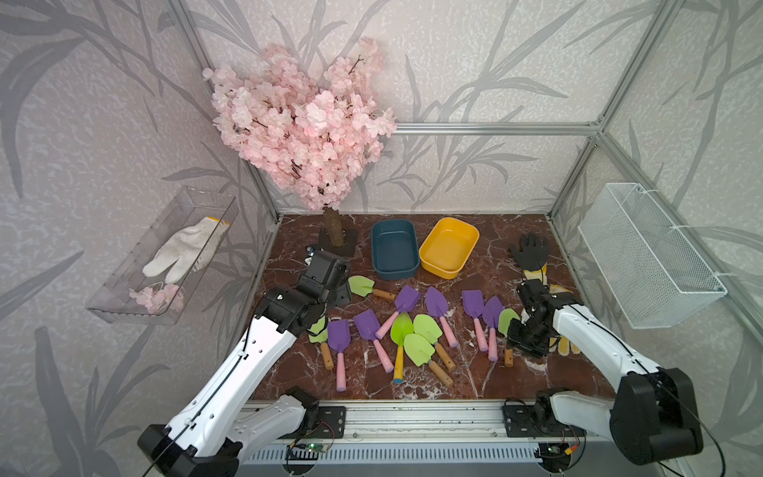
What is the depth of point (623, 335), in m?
0.897
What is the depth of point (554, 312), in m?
0.598
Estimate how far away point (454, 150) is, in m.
1.057
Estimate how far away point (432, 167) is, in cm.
110.8
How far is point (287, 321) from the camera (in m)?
0.451
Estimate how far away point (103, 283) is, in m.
0.558
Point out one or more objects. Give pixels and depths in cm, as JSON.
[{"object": "dark teal storage box", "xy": [396, 249], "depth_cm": 109.8}, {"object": "purple pointed shovel pink handle", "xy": [437, 304], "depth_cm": 96.3}, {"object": "green shovel wooden handle", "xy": [424, 324], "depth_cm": 91.2}, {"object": "green shovel yellow handle", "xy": [401, 326], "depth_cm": 90.7}, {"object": "purple square shovel pink handle", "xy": [407, 301], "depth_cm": 97.1}, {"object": "green shovel wooden handle front", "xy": [421, 352], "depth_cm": 86.7}]
